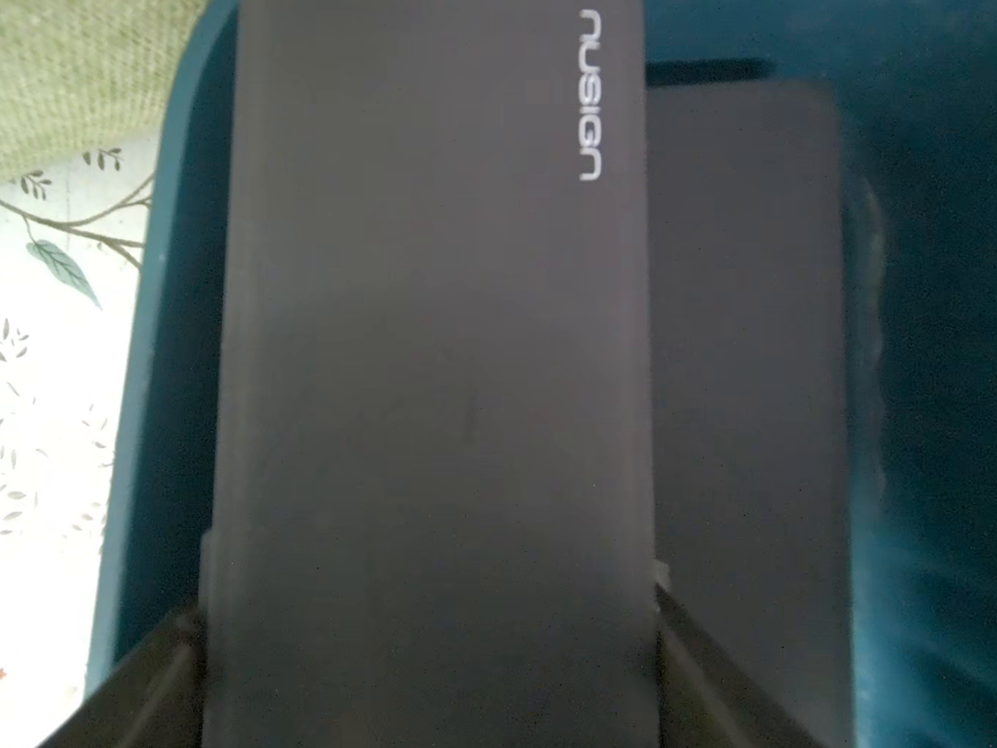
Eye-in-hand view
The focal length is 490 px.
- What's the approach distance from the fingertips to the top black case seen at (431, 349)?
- 0.3 in
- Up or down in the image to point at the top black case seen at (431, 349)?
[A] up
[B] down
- [A]
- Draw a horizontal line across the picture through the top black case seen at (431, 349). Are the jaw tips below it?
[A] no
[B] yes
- [B]
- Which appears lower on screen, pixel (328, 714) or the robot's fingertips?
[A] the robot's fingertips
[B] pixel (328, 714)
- [B]
